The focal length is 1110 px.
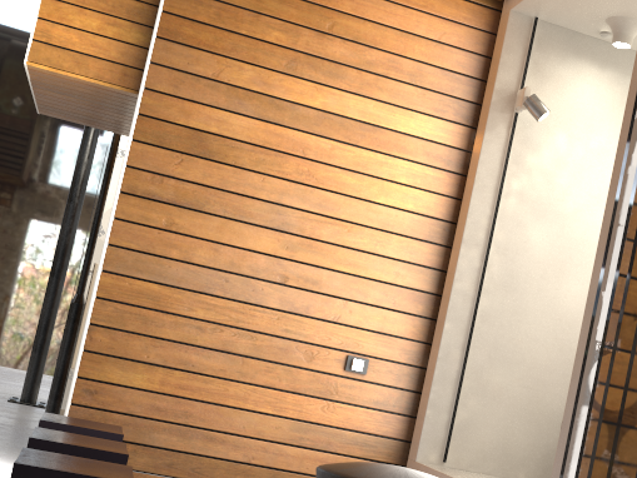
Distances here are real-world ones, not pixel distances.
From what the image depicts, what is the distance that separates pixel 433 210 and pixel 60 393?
13.4ft

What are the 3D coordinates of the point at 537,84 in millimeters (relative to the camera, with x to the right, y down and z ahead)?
(1179, -834, 5952)

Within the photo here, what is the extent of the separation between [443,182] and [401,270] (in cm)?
54

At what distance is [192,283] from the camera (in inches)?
225

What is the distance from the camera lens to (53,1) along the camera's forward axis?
6858 mm

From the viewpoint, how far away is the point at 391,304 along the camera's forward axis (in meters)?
5.90

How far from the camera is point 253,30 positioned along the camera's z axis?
5.86 metres

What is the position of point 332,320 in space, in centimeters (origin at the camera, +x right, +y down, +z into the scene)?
(7, 43, 583)

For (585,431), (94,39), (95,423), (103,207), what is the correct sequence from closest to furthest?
(585,431) < (95,423) < (94,39) < (103,207)

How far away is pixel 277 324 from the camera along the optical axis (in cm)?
577

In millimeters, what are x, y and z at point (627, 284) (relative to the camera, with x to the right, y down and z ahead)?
(423, 61, 1485)

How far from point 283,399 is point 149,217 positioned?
114 cm

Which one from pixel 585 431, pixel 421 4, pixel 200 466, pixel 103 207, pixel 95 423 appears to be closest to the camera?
pixel 585 431

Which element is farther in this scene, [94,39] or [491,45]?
[94,39]

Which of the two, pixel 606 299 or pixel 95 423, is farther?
pixel 95 423

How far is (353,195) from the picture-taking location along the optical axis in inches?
232

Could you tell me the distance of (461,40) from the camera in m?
6.08

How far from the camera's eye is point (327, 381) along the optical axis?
580cm

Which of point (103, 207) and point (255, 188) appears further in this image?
point (103, 207)

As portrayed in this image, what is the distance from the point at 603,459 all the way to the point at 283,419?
172 inches

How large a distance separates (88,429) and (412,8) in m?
2.84

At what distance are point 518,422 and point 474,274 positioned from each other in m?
0.82

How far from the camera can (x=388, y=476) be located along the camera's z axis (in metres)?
1.68
